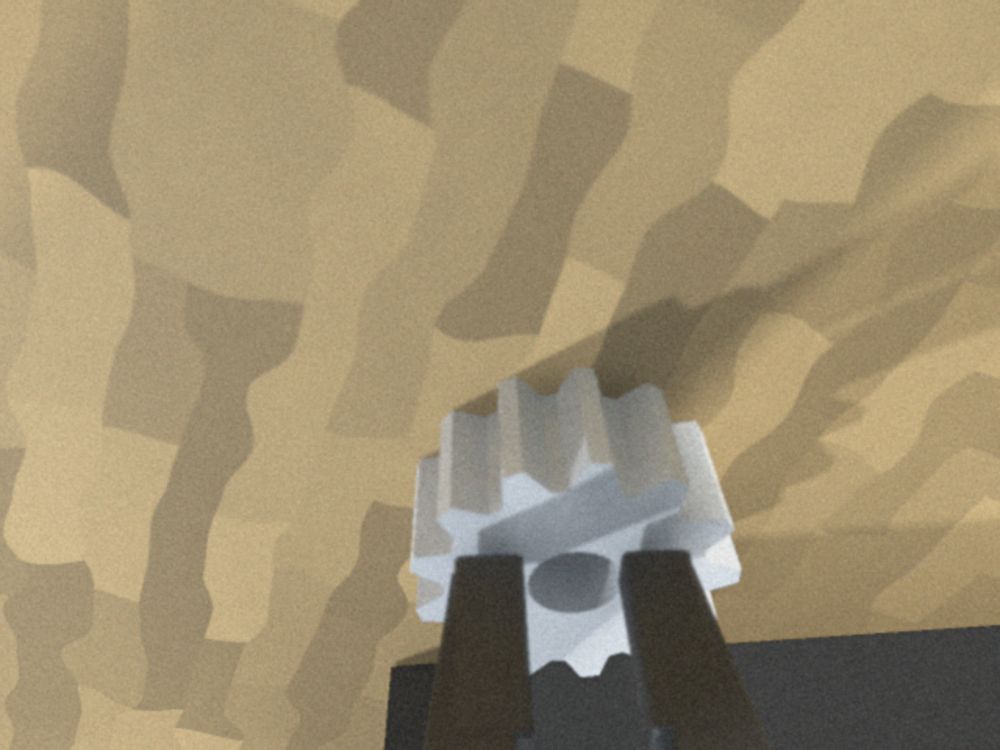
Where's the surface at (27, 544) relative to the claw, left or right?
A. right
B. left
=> B. left
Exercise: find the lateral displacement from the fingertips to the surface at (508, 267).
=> left 0.7 centimetres
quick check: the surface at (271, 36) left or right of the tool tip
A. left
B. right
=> A. left
